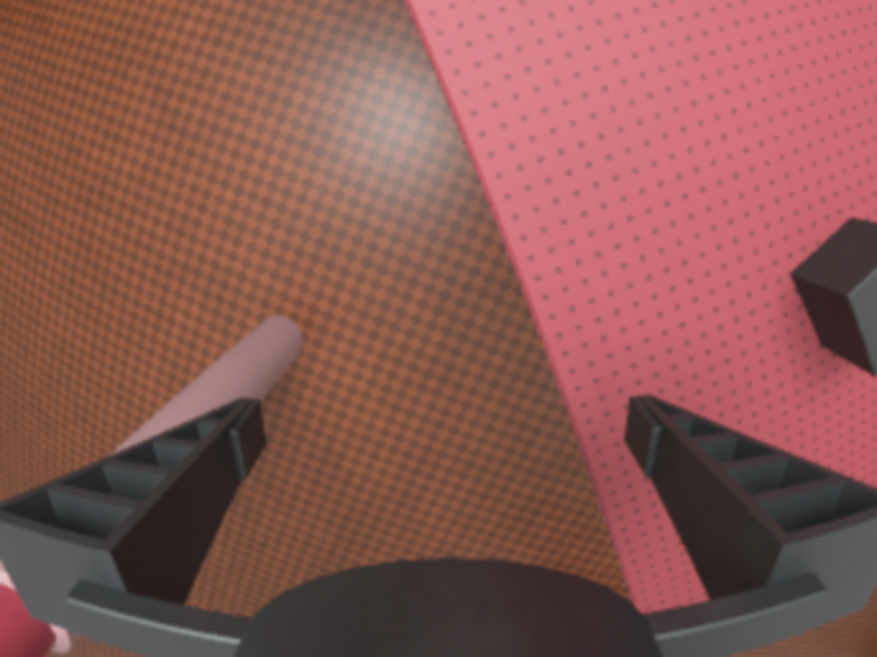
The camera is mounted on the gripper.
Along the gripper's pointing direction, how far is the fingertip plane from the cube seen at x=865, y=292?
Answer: roughly 3.0 centimetres
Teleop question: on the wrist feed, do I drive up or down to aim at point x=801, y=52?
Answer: up
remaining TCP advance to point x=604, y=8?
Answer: roughly 8.1 centimetres
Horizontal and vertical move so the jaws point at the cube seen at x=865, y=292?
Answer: 16.8 centimetres right, 2.8 centimetres up
